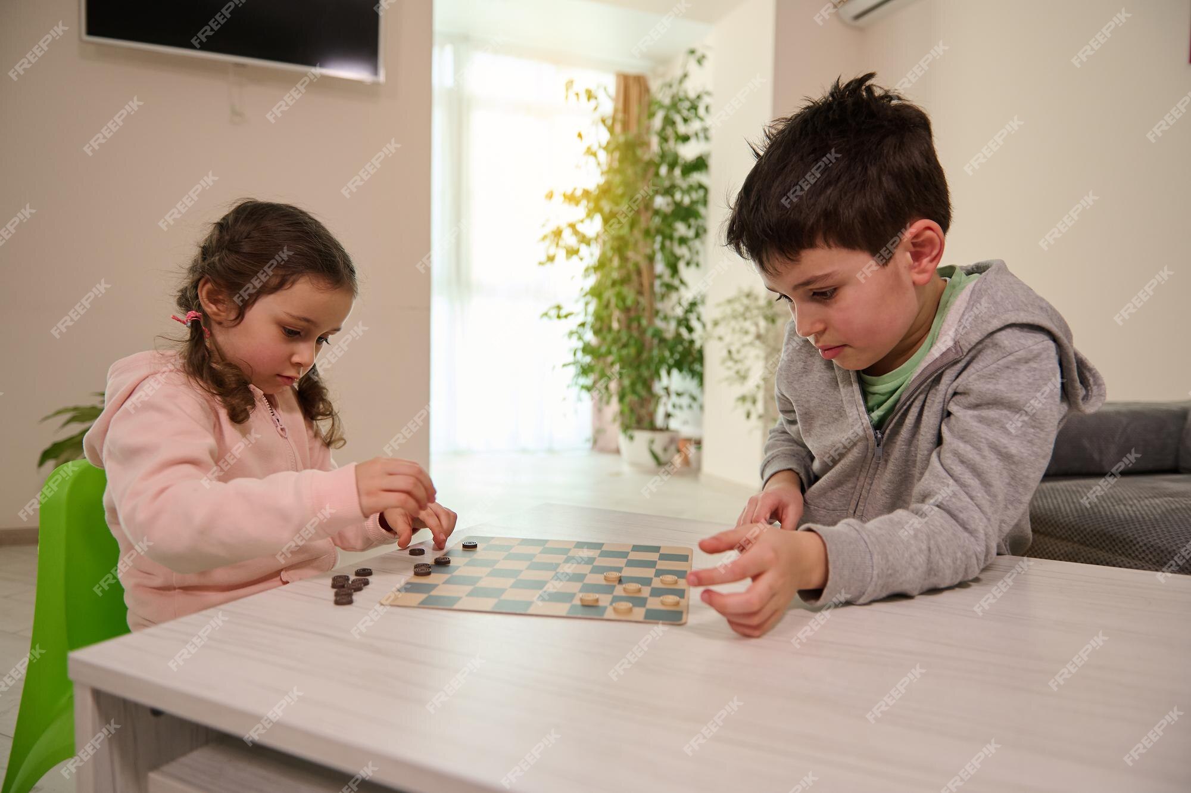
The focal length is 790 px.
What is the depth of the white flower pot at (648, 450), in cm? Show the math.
Endpoints: (619, 450), (677, 450)
Physical size ~ 38.6 cm
Size in the image = 677 - 619 = 58 px
Depth = focal length * physical size / size in the image = 790 * 38.6 / 58 = 525.8 cm
